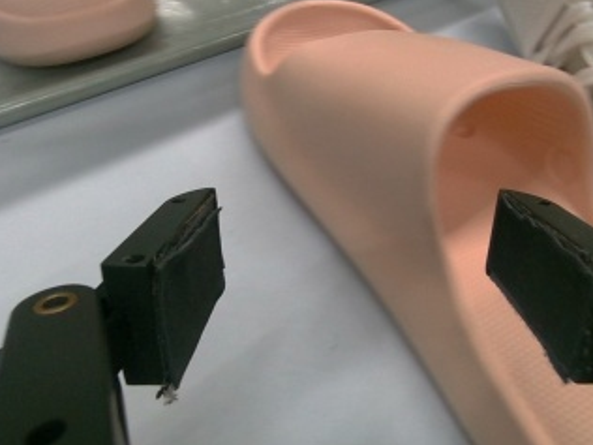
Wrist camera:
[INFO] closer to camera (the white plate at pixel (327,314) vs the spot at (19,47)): white plate not visible
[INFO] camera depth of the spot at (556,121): 14.1 cm
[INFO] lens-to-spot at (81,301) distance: 7.2 cm
